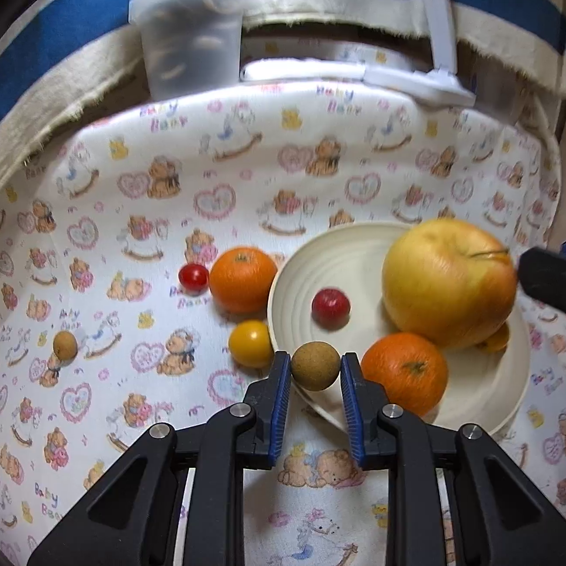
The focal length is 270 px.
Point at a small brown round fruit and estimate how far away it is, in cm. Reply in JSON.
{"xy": [315, 367], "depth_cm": 11.6}
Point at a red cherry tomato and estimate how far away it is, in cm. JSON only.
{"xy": [330, 308], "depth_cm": 17.5}
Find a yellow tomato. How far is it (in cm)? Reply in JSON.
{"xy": [250, 342], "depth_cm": 14.9}
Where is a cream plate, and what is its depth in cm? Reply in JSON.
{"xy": [480, 392], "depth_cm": 14.6}
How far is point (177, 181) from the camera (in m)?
0.18
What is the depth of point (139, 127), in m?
0.14
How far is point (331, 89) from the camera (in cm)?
16.2
